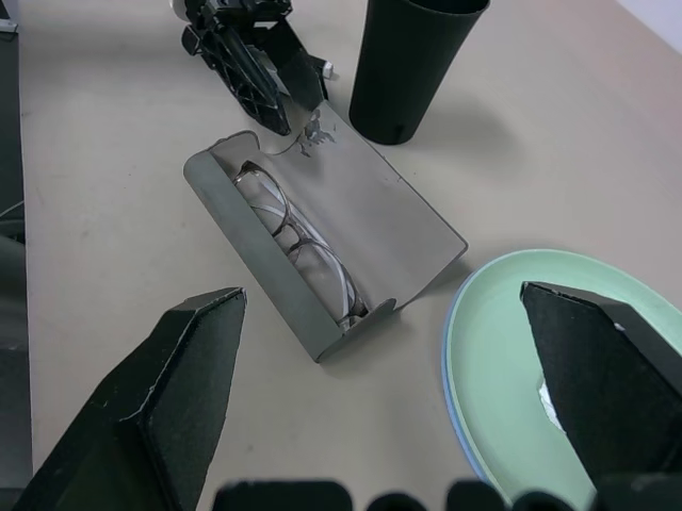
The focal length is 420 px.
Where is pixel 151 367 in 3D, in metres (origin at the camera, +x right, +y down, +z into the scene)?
(-0.029, 0.018, 0.065)

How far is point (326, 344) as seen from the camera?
233 millimetres

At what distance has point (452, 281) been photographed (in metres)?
0.28

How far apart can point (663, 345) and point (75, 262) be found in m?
0.27

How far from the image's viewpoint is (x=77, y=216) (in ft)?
0.86

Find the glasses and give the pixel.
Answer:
(297, 238)

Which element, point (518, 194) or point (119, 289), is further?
point (518, 194)

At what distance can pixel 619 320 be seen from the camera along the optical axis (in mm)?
72

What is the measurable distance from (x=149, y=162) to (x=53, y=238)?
79 millimetres

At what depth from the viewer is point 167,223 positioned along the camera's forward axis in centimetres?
26.7

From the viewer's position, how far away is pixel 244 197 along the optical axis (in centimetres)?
27.8

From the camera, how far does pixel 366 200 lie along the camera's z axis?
0.29m

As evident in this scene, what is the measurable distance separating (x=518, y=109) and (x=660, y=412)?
0.40 m

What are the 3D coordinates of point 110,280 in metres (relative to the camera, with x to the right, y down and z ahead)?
(-0.133, 0.014, 0.243)

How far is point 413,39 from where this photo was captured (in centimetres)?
26.3

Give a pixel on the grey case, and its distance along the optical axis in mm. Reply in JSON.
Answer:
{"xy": [319, 238], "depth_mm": 273}

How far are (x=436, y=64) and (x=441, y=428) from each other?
23.1cm

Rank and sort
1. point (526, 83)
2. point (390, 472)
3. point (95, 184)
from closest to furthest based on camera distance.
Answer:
point (390, 472) < point (95, 184) < point (526, 83)

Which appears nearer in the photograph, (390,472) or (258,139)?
(390,472)
